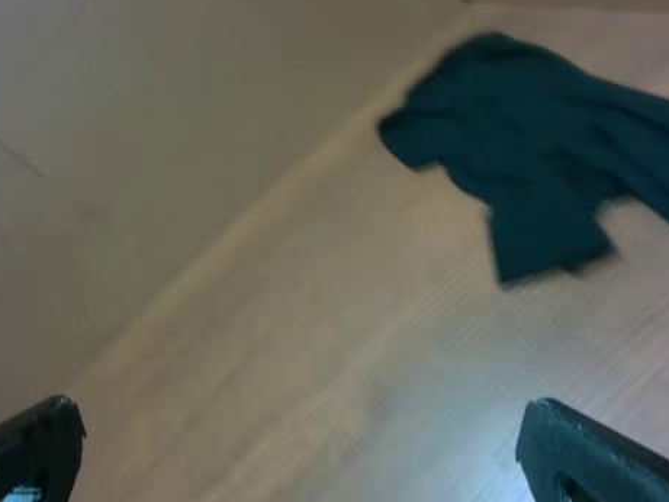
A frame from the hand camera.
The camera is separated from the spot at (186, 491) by 508 mm.
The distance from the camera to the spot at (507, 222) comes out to 489 mm.
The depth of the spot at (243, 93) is 689 mm.
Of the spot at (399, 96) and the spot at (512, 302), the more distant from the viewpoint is the spot at (399, 96).
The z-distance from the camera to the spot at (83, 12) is 547 mm.
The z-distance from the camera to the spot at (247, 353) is 585 mm.
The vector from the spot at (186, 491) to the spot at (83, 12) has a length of 576 mm.
